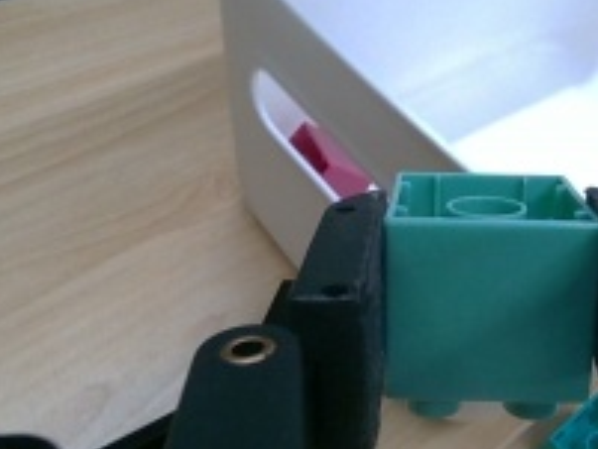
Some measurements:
Point (135, 209) sits 312 millimetres from the camera.
From the teal block located at (492, 289) to point (132, 117) it is 284 millimetres.
Relative to the camera, the teal block located at (492, 289) sits at a depth of 90 millimetres.
Seen from the camera, point (522, 49) lies at a depth of 379 millimetres.
The depth of point (114, 388) is 264 millimetres.
